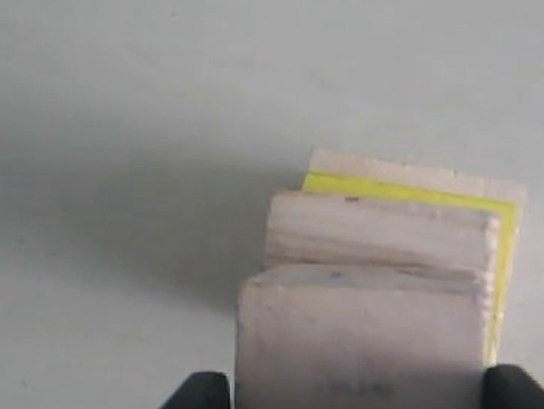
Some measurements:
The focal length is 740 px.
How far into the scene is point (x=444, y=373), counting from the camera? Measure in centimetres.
10.7 centimetres.

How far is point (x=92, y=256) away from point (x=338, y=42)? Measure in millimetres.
Best guess: 160 millimetres.

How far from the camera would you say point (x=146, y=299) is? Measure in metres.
Somewhere near 0.368 metres.

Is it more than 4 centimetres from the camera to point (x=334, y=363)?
Yep.

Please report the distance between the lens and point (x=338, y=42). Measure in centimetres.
Around 35.5 centimetres.

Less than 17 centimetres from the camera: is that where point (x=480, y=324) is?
Yep.

